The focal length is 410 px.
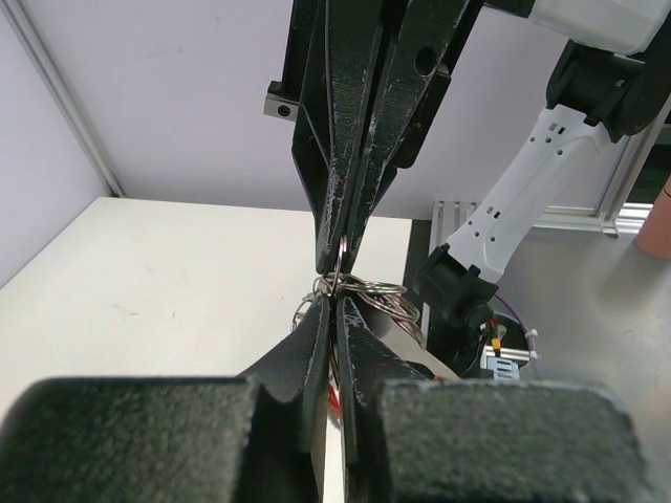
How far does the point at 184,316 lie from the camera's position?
0.632 metres

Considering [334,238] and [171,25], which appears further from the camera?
[171,25]

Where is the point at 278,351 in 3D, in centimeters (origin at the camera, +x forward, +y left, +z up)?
(9.4, 1.4, -2.1)

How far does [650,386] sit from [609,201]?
0.328 metres

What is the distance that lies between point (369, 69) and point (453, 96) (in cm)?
57.1

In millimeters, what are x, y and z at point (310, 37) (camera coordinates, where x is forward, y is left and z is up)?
(177, 12, 95)

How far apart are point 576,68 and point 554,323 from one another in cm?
33.2

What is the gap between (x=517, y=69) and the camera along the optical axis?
0.603 m

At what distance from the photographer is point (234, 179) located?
2.780 ft

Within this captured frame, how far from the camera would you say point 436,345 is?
53.8 cm

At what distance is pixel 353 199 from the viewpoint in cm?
14.5

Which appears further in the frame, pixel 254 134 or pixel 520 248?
pixel 254 134

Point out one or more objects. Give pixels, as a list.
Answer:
- keyring [373, 286]

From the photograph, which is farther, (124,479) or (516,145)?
(516,145)

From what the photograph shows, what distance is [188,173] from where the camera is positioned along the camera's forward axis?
0.863 meters

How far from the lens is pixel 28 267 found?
74.2 cm

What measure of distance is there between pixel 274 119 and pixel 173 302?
36.1 cm

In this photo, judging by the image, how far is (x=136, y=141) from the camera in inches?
33.00
